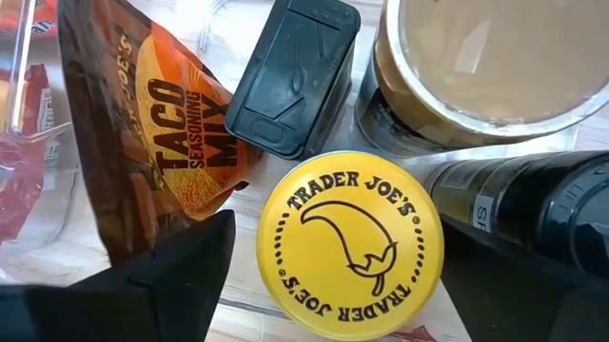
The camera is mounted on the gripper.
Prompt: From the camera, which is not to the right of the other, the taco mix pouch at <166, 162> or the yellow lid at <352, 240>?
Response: The taco mix pouch.

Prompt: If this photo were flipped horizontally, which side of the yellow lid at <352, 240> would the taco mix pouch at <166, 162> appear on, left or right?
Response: Right.

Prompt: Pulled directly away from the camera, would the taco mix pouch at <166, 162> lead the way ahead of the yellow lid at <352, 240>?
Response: Yes.

